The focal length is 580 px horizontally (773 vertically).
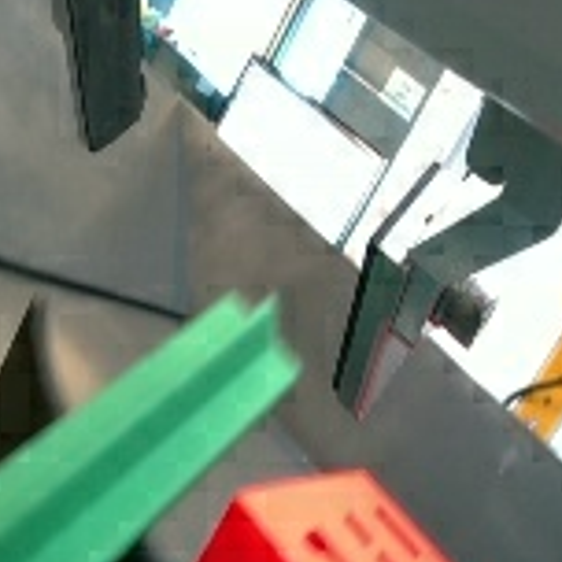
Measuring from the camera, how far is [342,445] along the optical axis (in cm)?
57.4

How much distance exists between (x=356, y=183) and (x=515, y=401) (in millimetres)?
2167

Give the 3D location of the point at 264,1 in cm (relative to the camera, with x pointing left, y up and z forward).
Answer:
(12.1, 137.7, 394.0)

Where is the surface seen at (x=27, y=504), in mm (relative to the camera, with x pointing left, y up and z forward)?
(60, -40, 129)

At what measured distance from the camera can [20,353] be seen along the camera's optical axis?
18.7cm

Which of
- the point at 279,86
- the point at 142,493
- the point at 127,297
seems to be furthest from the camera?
the point at 279,86

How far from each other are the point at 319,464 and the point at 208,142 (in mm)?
308

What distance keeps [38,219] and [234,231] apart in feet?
0.858

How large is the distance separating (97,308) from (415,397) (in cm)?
30.9

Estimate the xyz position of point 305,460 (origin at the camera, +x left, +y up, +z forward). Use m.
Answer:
(-0.023, -0.133, 0.569)

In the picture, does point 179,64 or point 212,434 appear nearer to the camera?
point 212,434

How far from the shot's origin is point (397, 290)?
111 mm

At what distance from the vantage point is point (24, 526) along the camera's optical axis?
127 millimetres

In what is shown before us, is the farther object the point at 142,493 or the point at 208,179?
the point at 208,179

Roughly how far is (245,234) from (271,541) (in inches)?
16.41

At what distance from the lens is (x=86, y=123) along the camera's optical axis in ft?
0.513

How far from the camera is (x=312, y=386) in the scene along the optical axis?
59.4 cm

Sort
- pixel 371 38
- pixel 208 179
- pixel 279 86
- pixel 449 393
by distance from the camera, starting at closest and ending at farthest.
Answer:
pixel 449 393, pixel 208 179, pixel 279 86, pixel 371 38

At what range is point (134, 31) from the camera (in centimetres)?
15.3

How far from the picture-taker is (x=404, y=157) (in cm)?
349.4

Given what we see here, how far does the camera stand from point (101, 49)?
0.148 m

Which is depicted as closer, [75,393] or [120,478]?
[120,478]

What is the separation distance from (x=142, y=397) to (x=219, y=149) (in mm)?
535
